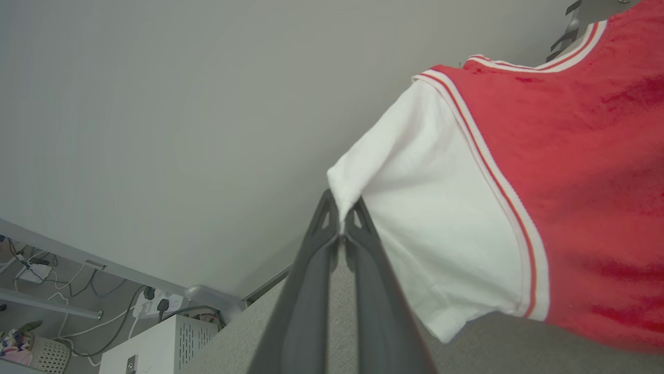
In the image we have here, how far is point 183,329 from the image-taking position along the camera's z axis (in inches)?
24.59

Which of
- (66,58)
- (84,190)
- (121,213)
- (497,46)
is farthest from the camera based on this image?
(497,46)

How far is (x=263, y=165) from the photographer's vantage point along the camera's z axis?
1.468 feet

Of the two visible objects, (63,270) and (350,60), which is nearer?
(350,60)

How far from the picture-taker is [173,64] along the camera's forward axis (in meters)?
0.31

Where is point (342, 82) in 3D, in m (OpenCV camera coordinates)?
(0.017, -0.158, 0.417)

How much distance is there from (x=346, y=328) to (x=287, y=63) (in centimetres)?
35.9

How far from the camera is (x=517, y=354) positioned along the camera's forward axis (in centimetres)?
23.3

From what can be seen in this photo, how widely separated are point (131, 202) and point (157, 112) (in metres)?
0.16

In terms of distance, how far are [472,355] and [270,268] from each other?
1.595 feet

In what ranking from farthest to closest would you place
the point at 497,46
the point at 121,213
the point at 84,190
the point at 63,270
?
the point at 63,270, the point at 497,46, the point at 121,213, the point at 84,190

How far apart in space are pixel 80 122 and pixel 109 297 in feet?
3.62

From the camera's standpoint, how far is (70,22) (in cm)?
24.2

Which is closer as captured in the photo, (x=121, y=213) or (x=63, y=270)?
(x=121, y=213)

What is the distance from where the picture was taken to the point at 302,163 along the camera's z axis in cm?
48.0

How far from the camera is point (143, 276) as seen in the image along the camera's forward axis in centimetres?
48.2

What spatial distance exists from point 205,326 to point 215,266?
27.7cm

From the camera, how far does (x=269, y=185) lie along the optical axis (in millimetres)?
479

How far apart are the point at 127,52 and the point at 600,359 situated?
56.9cm

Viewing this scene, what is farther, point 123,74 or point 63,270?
point 63,270

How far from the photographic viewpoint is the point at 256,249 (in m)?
0.57

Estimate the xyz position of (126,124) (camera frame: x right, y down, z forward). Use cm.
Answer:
(-26.8, -7.0, 32.2)

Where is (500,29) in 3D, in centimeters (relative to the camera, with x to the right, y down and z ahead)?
(33.4, -29.6, 48.9)
